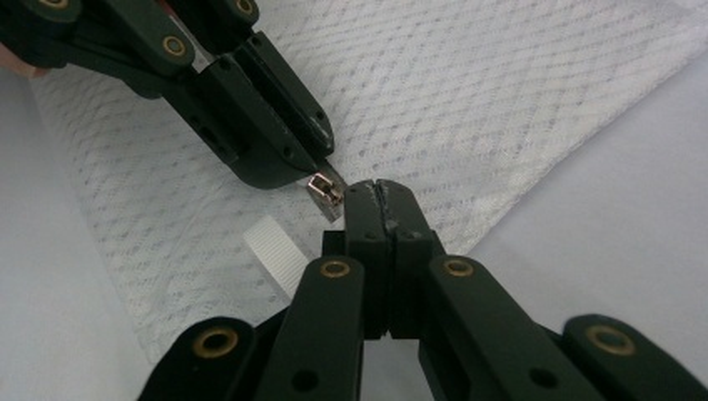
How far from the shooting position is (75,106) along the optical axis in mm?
151

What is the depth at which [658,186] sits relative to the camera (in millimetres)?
106

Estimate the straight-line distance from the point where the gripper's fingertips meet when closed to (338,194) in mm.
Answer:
17

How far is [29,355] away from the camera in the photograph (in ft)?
0.387

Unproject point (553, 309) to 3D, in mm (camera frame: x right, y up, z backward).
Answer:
(55, -30, -98)

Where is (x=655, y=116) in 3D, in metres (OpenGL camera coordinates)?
(0.096, 0.027, -0.115)

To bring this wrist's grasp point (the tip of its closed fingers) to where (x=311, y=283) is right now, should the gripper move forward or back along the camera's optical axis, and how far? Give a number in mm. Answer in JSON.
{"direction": "back", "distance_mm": 50}

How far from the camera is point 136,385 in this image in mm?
109

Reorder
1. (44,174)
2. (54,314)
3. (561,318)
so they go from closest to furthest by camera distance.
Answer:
(561,318) < (54,314) < (44,174)

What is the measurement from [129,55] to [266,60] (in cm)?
3.5

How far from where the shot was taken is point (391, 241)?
0.234 ft

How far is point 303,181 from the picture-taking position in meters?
0.121

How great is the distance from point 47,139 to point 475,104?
0.176m

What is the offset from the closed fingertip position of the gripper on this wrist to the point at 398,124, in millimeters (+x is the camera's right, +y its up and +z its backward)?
(7, 33, -14)

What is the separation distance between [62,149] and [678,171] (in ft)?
0.724

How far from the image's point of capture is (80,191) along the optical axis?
0.139 meters

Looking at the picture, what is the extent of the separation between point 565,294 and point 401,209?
5.7cm

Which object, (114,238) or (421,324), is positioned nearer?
(421,324)

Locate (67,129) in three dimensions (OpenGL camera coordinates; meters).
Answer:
(-0.119, 0.029, -0.149)

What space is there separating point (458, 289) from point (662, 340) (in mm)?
72

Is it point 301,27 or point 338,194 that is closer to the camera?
point 338,194

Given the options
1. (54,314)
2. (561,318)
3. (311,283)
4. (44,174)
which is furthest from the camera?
(44,174)

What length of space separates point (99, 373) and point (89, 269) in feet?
0.117

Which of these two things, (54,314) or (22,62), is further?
(54,314)

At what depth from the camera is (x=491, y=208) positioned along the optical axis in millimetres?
111

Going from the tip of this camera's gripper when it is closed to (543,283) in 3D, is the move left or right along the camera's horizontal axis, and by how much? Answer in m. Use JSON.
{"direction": "right", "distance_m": 0.045}

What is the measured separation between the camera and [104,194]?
13.5cm
